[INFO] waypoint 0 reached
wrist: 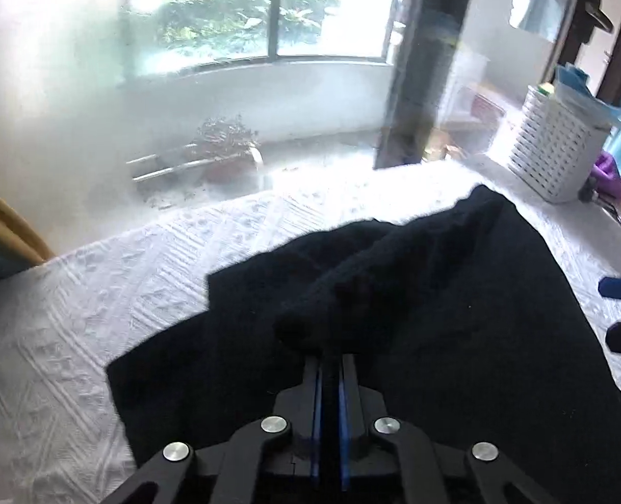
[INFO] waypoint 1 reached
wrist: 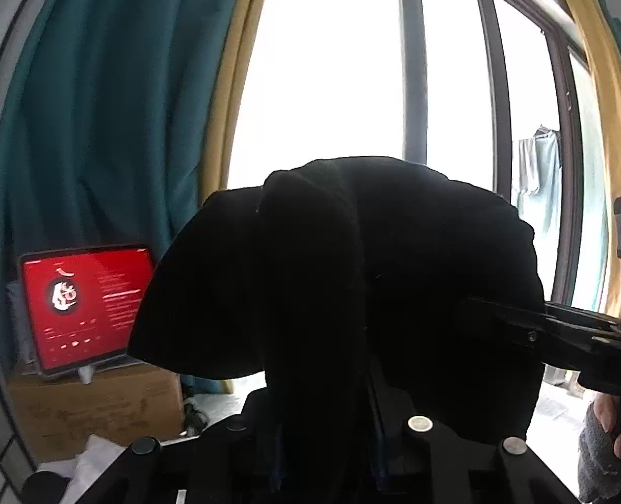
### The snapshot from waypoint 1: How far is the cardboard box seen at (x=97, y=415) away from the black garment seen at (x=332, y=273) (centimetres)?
Close to 42.8 centimetres.

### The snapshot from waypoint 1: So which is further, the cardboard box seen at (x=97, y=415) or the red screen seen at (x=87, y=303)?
The more distant is the red screen.

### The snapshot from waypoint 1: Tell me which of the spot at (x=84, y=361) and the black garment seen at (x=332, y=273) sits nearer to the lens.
Should be the black garment seen at (x=332, y=273).

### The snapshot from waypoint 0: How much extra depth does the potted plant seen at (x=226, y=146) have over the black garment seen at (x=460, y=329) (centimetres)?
17.8 centimetres, approximately.

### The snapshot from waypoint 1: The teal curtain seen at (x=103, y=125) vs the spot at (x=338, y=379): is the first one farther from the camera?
Yep.

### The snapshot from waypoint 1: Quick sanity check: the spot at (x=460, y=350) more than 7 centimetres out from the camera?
Yep.

